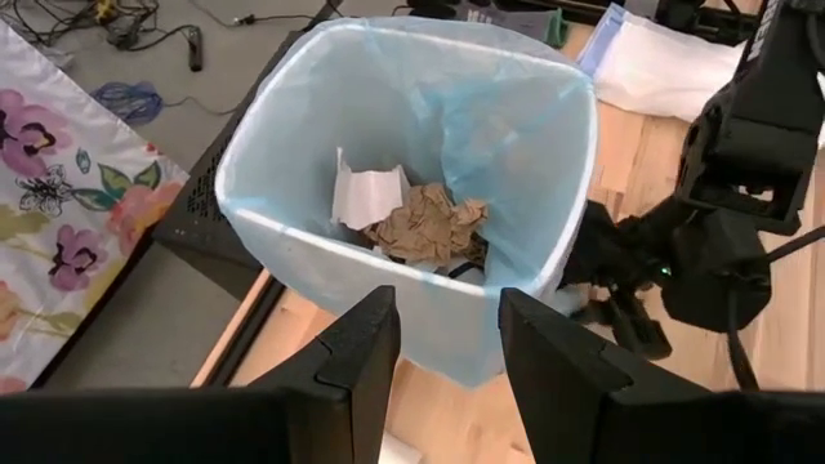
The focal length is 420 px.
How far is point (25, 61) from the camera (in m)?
0.803
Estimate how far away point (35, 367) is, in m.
1.046
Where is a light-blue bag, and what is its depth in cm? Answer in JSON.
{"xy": [445, 97], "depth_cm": 33.1}
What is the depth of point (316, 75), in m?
0.325
